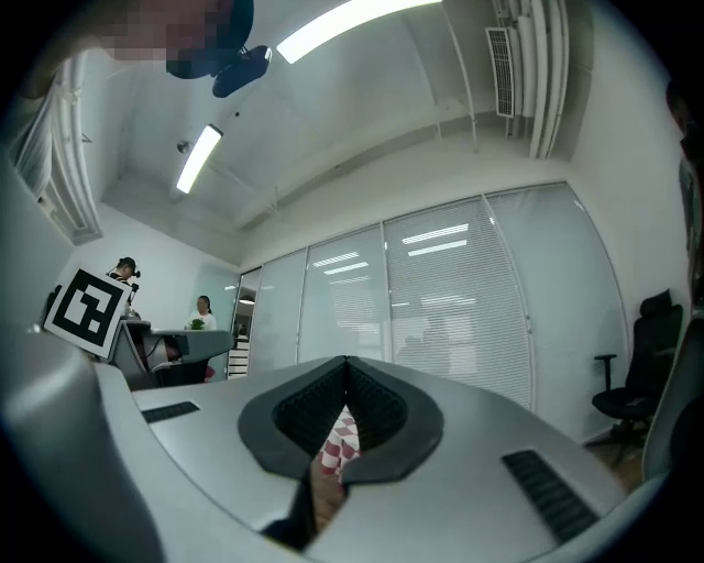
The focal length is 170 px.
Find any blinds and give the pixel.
(461, 308)
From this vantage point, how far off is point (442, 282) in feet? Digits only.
4.3
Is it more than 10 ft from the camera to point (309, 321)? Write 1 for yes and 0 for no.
0
